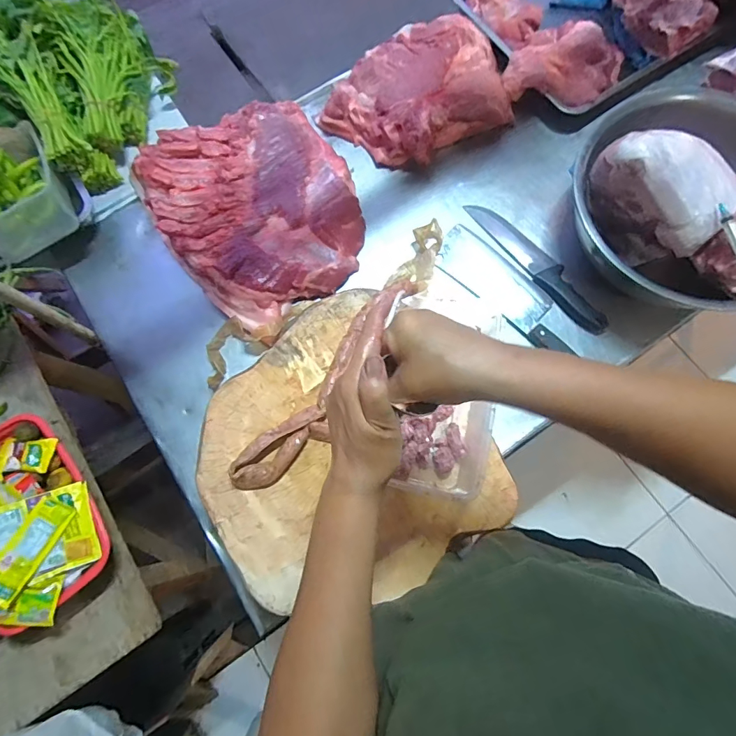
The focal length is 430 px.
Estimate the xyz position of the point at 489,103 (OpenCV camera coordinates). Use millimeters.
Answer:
(220, -480, 779)

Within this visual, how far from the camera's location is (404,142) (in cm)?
75.2

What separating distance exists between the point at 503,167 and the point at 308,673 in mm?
818

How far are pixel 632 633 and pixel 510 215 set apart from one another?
0.713 meters

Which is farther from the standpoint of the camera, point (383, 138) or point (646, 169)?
point (383, 138)

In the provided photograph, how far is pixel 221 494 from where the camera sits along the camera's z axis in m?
0.559

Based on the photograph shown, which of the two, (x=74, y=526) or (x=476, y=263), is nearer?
(x=74, y=526)

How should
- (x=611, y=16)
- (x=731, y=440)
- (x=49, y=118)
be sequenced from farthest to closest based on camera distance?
(x=611, y=16), (x=49, y=118), (x=731, y=440)

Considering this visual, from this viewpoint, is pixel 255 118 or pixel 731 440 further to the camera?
pixel 255 118

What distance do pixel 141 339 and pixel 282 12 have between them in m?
1.731

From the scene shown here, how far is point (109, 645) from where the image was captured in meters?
0.476

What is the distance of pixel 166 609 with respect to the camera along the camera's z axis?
3.744 feet

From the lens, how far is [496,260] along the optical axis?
2.493 ft

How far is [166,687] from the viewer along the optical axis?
1.038 m

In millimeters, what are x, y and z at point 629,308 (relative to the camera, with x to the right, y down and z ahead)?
(420, -95, 690)

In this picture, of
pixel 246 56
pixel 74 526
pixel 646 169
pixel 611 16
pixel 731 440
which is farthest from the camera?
pixel 246 56

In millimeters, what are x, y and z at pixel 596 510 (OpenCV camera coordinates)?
(658, 409, 1237)

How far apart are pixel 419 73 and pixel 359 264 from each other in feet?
1.175

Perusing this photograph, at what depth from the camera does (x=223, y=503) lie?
21.96 inches

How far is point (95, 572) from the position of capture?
1.542 ft

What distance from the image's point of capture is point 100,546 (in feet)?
1.549

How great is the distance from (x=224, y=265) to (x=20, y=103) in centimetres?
49.5

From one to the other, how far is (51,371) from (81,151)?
384mm
